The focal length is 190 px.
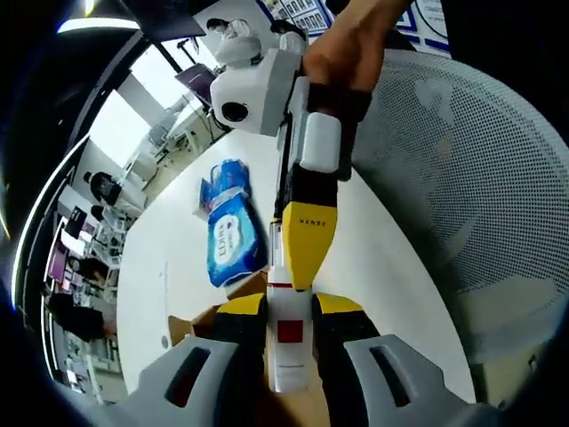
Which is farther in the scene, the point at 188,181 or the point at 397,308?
the point at 188,181

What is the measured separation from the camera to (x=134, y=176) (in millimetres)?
3266

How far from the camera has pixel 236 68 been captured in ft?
0.359

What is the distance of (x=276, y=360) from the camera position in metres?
0.089

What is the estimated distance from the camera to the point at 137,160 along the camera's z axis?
3128 mm

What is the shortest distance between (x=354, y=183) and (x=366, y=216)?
71 mm

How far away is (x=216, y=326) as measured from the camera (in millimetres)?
67

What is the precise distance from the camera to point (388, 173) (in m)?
0.286

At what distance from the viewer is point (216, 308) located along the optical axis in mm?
217

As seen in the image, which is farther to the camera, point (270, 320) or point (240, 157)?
point (240, 157)

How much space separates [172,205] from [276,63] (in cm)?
69.5

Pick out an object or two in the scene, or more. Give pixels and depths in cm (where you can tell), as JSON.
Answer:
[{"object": "grey mesh chair", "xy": [461, 204]}, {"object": "wipes pack", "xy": [232, 239], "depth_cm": 33.6}, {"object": "white foam-pump bottle", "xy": [289, 356], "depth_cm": 9.0}]

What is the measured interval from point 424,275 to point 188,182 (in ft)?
2.485

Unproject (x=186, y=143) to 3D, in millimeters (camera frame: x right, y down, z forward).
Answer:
(-2261, -1474, 3404)

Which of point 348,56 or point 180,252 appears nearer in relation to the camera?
point 348,56

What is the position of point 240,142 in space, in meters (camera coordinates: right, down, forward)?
(-0.174, -0.238, 0.600)

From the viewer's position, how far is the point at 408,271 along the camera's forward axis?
0.702 ft

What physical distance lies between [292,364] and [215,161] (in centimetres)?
65.2
